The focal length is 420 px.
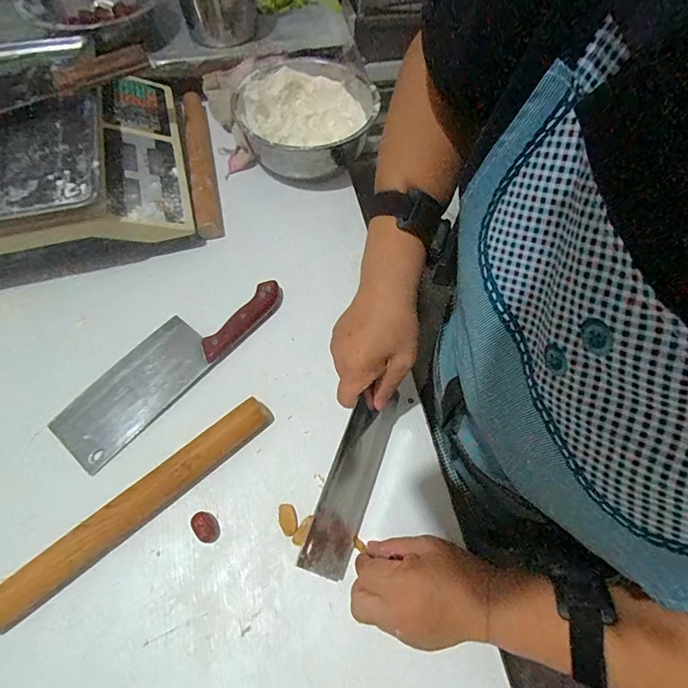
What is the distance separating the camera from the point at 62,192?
47.1 cm

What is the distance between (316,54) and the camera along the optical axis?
0.671 meters

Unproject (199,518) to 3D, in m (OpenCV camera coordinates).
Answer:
(-0.135, 0.164, 0.394)

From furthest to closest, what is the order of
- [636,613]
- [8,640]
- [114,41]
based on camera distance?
[114,41] → [8,640] → [636,613]

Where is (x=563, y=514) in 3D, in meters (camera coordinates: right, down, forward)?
(0.148, 0.115, 0.283)

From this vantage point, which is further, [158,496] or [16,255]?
[16,255]

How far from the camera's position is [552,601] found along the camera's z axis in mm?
300

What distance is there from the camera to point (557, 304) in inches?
8.42

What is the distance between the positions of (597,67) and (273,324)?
15.53 inches

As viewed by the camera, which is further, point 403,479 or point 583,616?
point 403,479

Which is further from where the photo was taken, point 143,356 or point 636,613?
point 143,356

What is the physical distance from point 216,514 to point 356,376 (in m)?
0.201

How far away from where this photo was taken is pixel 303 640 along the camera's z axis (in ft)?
1.197

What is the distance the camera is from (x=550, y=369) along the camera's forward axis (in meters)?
0.227

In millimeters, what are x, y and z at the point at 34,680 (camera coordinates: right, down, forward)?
(-257, 279, 349)

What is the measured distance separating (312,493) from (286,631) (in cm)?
11.6

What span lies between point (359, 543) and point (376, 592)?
0.066 metres

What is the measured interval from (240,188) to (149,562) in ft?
1.628

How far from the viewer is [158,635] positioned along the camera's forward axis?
366 millimetres

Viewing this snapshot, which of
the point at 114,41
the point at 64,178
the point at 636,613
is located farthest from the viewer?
the point at 114,41

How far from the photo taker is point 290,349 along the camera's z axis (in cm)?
49.9

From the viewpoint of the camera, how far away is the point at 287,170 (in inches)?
22.86

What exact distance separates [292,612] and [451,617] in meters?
0.142
